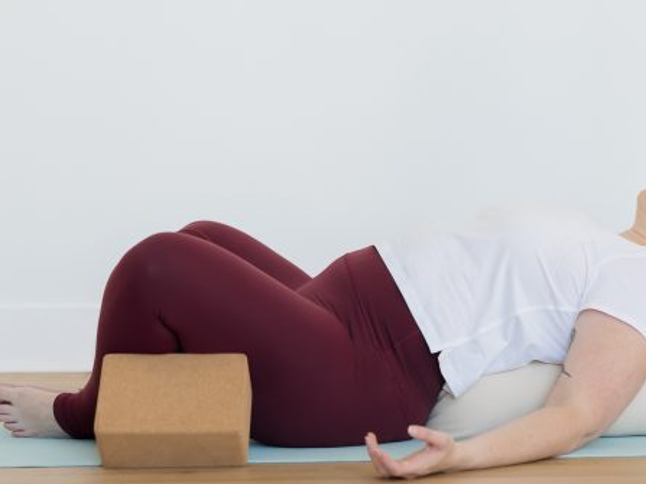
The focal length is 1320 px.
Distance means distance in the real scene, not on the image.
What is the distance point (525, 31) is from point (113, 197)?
4.12 feet

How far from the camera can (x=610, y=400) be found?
89.8 inches

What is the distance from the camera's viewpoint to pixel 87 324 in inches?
147

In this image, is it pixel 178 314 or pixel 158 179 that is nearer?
pixel 178 314

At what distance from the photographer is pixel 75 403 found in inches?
101

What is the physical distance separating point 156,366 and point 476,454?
1.92 feet

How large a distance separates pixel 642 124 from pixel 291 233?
3.43 feet

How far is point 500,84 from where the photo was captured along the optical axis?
3.71 meters

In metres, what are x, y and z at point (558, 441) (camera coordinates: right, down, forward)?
(0.40, 0.34, 2.26)

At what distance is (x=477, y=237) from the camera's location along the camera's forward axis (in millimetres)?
2481

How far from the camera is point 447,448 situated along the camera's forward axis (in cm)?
219

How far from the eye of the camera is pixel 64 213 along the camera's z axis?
374cm

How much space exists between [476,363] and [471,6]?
5.02 ft

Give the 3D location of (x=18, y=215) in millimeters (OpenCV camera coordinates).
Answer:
(-860, -74, 3737)

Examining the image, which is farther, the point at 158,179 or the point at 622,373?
the point at 158,179

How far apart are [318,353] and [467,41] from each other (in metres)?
1.56

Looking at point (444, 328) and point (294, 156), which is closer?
point (444, 328)

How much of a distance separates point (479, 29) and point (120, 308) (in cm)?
169

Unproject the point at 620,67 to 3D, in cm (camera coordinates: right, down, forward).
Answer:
(85, -50, 372)

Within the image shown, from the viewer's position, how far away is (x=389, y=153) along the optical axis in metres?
3.72

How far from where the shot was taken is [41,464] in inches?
94.9
